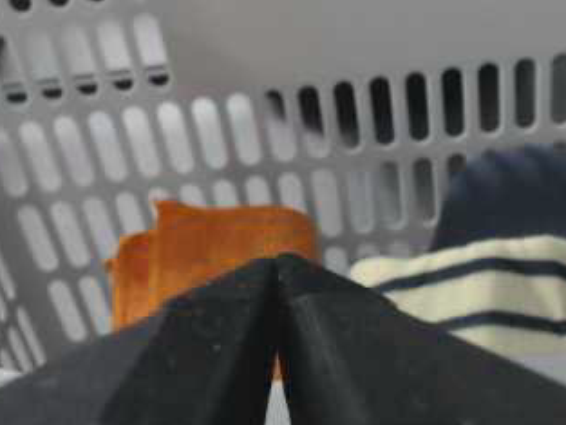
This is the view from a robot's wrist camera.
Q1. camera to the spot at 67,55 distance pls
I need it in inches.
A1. 17.0 inches

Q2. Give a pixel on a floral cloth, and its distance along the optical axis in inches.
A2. I don't see the floral cloth anywhere in the frame.

